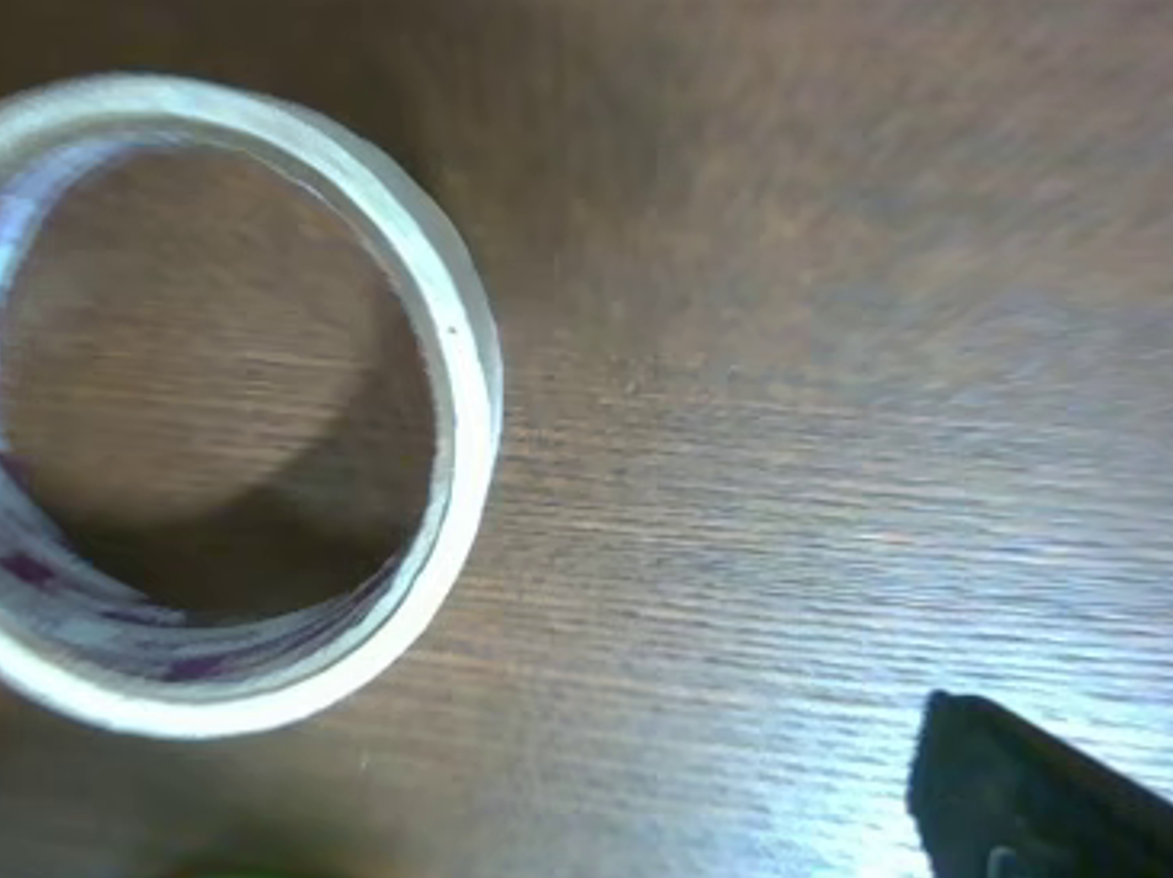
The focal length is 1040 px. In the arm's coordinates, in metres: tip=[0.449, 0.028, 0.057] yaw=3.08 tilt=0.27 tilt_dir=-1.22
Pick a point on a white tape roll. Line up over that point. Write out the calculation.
White tape roll: at (91, 648)
Spot straight below the gripper: (493, 510)
Gap right in the image ≈ -0.060 m
Gap up in the image ≈ -0.020 m
Image right, in the arm's axes = (cos(yaw), sin(yaw)) = (cos(3.08), sin(3.08)) = (-0.998, 0.062)
Image up, in the arm's axes = (-sin(yaw), cos(yaw)) = (-0.062, -0.998)
Move = gap right * image right + gap up * image up = -0.060 * (-0.998, 0.062) + (-0.020) * (-0.062, -0.998) = (0.061, 0.016) m
Goal = tip + move = (0.449, 0.028) + (0.061, 0.016) = (0.510, 0.044) m
Length of the move = sqrt(0.061^2 + 0.016^2) = 0.063 m
Already lined up (within 0.02 m)? 0.063 >= 0.02, so no
